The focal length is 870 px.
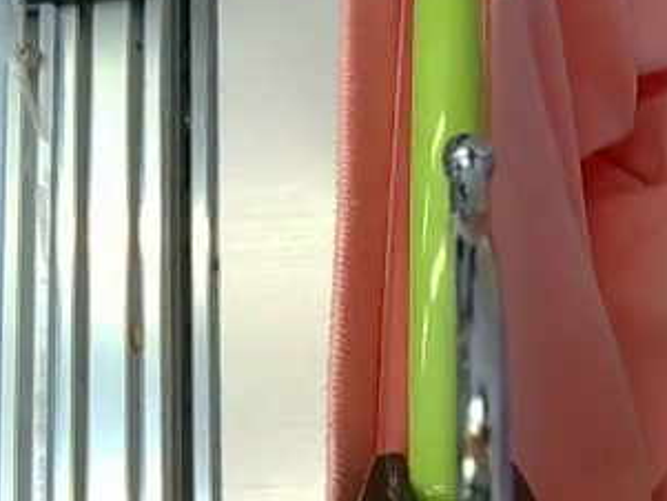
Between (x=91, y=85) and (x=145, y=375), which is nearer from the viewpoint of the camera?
(x=145, y=375)

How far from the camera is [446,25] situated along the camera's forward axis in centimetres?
14.6

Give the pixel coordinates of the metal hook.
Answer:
(473, 338)

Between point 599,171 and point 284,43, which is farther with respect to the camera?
point 284,43

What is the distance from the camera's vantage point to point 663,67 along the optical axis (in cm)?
34.2

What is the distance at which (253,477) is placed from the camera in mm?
430

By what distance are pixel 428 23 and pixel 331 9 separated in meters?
0.348

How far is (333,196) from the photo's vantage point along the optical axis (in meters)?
0.456

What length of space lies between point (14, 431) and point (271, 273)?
15.7cm

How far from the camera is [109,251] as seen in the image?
480 millimetres

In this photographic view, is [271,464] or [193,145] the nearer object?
[271,464]

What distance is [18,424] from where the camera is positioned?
0.468 m

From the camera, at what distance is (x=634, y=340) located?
34.4cm

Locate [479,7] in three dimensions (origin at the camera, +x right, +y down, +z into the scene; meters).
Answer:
(0.025, -0.040, 0.148)

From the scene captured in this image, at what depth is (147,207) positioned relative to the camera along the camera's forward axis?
48.1 cm

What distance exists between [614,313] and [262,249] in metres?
0.190

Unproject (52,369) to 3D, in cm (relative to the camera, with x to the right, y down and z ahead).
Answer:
(-14.4, 6.3, 47.1)

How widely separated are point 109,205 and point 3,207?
0.060 m
